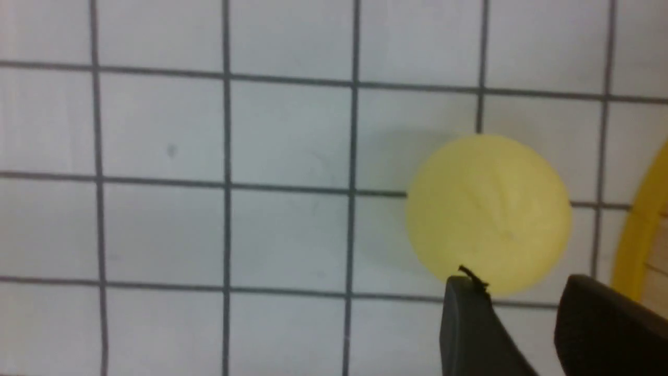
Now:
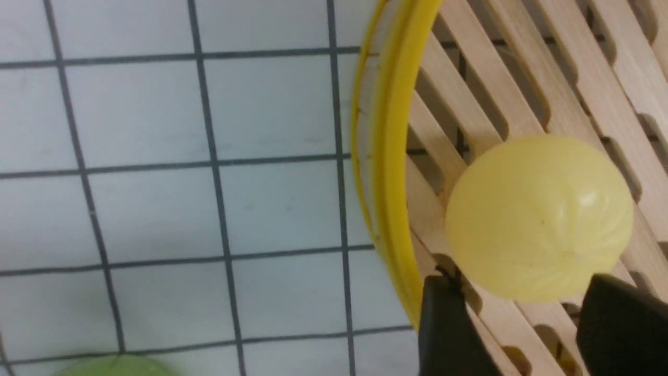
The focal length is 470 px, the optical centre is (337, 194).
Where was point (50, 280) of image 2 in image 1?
out of view
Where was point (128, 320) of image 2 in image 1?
out of view
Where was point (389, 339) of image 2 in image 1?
out of view
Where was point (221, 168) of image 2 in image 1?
hidden
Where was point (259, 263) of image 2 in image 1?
out of view
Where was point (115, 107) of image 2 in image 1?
[393, 237]
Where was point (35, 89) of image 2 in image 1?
[323, 213]
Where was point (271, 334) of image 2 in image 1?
out of view
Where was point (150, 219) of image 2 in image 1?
[400, 349]
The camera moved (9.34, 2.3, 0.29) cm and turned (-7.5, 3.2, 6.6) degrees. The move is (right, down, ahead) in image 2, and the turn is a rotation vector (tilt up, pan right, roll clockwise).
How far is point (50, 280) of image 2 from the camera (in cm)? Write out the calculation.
Same point in image 1: out of view, so can't triangulate
Depth ≈ 19.0 cm
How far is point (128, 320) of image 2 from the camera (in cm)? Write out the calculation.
Same point in image 1: out of view, so can't triangulate
Depth ≈ 19.8 cm
